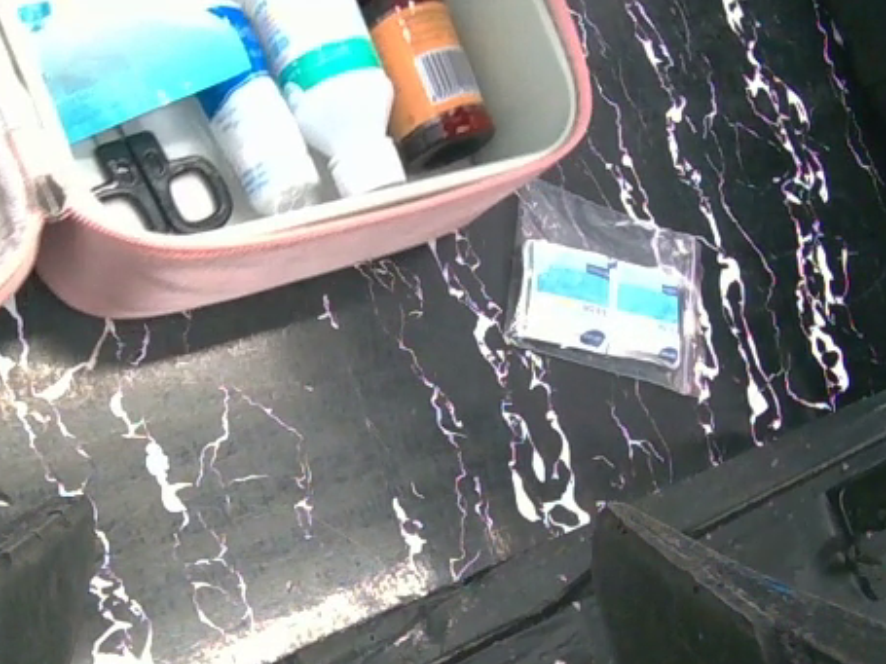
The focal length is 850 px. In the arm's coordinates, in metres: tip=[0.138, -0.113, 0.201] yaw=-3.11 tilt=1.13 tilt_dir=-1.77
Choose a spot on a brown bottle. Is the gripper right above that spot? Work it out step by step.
Brown bottle: pixel (439, 115)
Going straight down, the gripper lands at: (122, 555)
Error right in the picture: about 0.106 m
Error up in the picture: about 0.178 m
Picture right, in the arm's axes = (cos(yaw), sin(yaw)) = (cos(-3.11), sin(-3.11)) = (-1.000, -0.032)
Picture up, in the arm's axes = (-sin(yaw), cos(yaw)) = (0.032, -1.000)
Move = error right * picture right + error up * picture up = 0.106 * (-1.000, -0.032) + 0.178 * (0.032, -1.000) = (-0.100, -0.181) m
Target = tip + move = (0.138, -0.113) + (-0.100, -0.181) = (0.038, -0.294) m
Length of the move = sqrt((-0.100)^2 + (-0.181)^2) = 0.207 m
Lined up (within 0.02 m)? 0.207 >= 0.02, so no
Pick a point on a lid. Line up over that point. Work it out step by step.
Lid: pixel (365, 166)
Going straight down, the gripper lands at: (122, 555)
Error right in the picture: about 0.072 m
Error up in the picture: about 0.148 m
Picture right, in the arm's axes = (cos(yaw), sin(yaw)) = (cos(-3.11), sin(-3.11)) = (-1.000, -0.032)
Picture up, in the arm's axes = (-sin(yaw), cos(yaw)) = (0.032, -1.000)
Move = error right * picture right + error up * picture up = 0.072 * (-1.000, -0.032) + 0.148 * (0.032, -1.000) = (-0.067, -0.150) m
Target = tip + move = (0.138, -0.113) + (-0.067, -0.150) = (0.071, -0.263) m
Length of the move = sqrt((-0.067)^2 + (-0.150)^2) = 0.164 m
Lined up before moving (within 0.02 m)? 0.164 >= 0.02, so no
